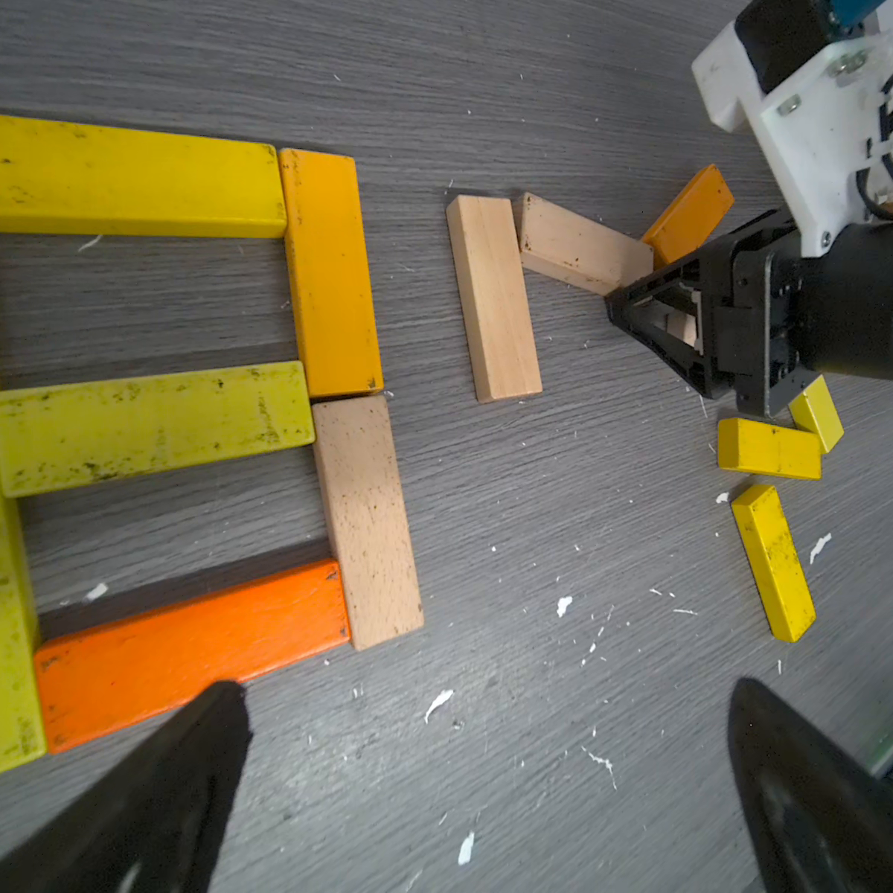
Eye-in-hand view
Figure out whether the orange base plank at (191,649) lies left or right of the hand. Left, judging by the image.
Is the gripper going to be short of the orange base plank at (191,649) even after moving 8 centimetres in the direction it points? no
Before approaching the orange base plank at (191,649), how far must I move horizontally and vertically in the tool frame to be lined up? Go 9.2 centimetres to the left and 4.5 centimetres down.
